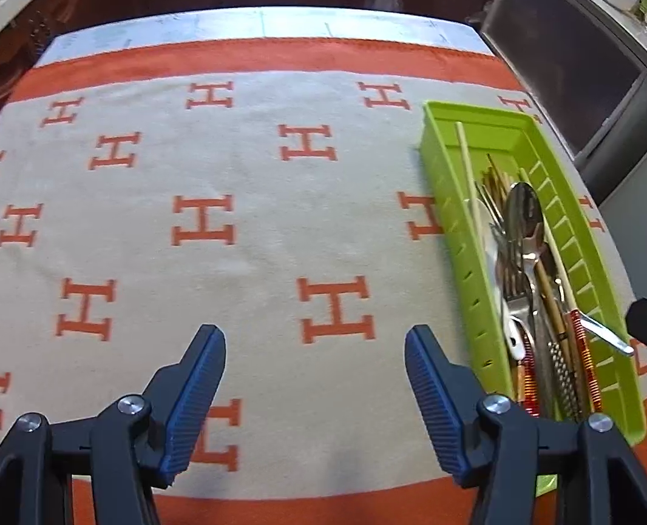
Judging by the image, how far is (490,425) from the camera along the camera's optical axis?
0.072m

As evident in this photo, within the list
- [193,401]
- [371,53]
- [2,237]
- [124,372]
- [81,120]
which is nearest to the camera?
[193,401]

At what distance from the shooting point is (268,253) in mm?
257

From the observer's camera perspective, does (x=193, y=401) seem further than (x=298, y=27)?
No

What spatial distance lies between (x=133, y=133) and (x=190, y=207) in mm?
111

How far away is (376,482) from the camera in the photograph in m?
0.193

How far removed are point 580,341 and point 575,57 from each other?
2.397 ft

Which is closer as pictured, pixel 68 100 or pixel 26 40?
pixel 68 100

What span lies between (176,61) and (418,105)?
0.896 ft

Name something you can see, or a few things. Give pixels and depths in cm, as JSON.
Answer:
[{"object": "orange-and-cream cloth", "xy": [205, 273], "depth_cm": 24.5}]

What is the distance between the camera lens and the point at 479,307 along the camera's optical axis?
8.68 inches

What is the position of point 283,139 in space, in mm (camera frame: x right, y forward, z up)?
(-34, 308, 106)

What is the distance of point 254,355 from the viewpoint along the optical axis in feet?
0.733

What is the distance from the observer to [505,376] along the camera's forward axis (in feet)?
0.599

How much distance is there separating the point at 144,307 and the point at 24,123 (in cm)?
29.1

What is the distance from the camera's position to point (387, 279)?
256 mm

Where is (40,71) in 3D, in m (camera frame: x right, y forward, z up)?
(-0.379, 0.341, 0.244)

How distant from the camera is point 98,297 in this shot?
0.227 metres
